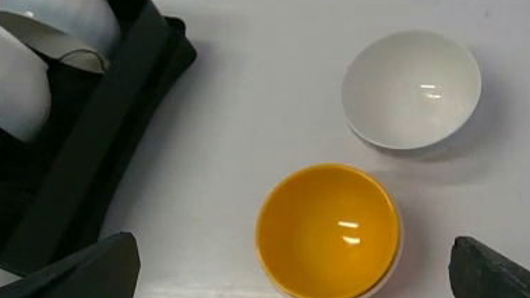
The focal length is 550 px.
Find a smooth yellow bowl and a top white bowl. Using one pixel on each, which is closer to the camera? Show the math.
Smooth yellow bowl: at (328, 230), depth: about 46.3 cm
Top white bowl: at (412, 88), depth: about 52.2 cm
Comparison: 46.3 < 52.2
Answer: smooth yellow bowl
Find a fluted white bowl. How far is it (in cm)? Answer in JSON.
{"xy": [57, 14], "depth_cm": 48.1}
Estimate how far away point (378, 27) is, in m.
0.572
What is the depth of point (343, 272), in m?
0.445
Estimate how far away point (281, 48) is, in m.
0.591
